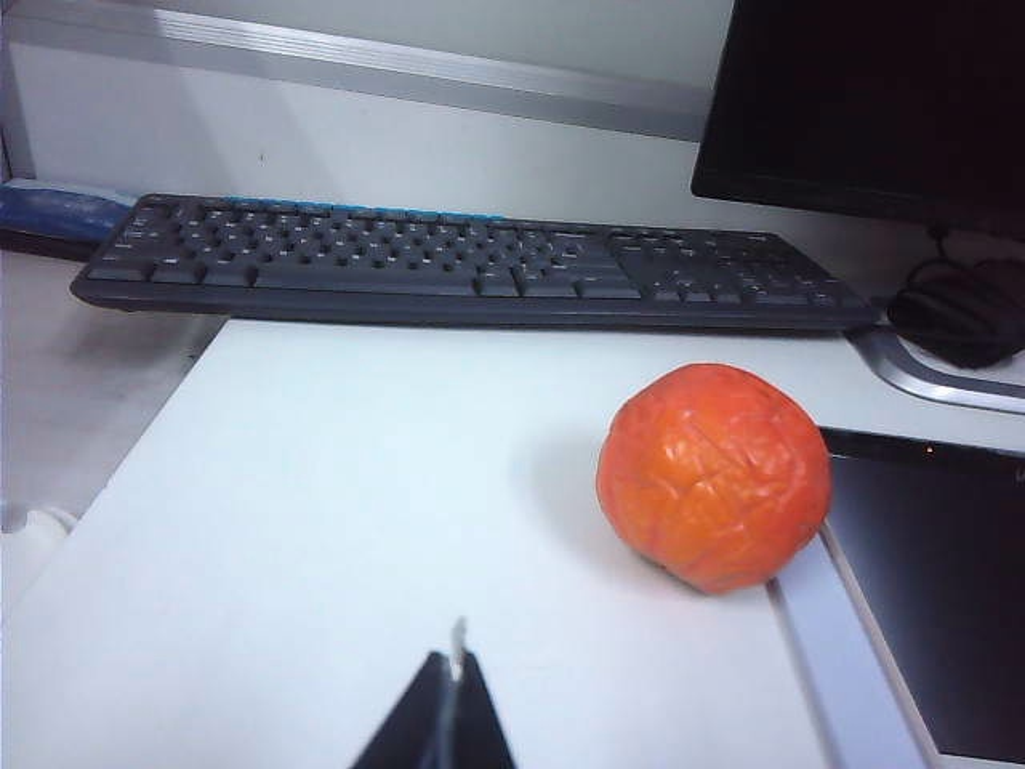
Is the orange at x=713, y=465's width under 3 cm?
no
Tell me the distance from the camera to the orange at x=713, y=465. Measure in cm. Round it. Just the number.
22
